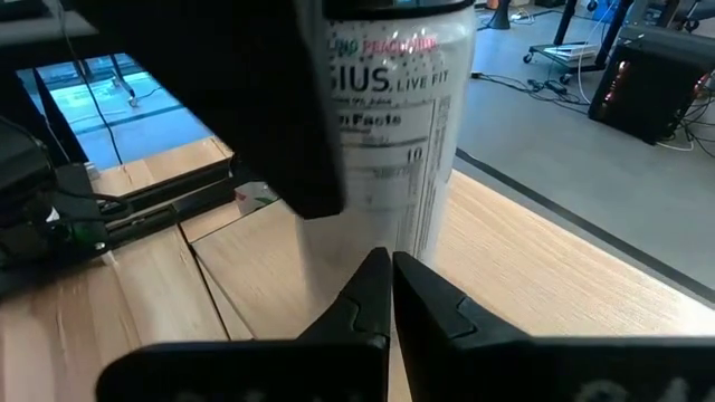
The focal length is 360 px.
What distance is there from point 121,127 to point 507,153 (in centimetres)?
240.3

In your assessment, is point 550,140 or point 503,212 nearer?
point 503,212

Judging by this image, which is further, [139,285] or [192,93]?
[139,285]

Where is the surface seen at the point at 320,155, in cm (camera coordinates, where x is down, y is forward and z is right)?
(-1.0, 7.6, -0.9)

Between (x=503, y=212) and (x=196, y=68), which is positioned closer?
(x=196, y=68)

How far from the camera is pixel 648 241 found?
5.195 feet

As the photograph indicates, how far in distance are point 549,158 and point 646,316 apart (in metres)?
2.126

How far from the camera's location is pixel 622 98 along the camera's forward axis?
229.0 centimetres

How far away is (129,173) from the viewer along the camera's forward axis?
541mm

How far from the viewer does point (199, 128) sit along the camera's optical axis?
7.470 ft

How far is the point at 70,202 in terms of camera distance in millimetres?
434

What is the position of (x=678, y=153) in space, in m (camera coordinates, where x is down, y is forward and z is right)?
(-0.283, 2.127, 1.859)

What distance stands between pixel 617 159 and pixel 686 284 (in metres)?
0.903

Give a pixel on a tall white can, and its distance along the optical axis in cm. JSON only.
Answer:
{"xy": [390, 133], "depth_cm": 9.1}

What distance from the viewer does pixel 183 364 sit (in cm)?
3.5

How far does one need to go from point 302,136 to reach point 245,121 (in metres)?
0.011

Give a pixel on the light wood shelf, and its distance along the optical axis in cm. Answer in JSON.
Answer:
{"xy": [525, 278], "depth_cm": 21.5}

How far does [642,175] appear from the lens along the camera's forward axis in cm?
195.4

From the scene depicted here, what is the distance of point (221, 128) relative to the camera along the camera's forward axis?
0.235 ft
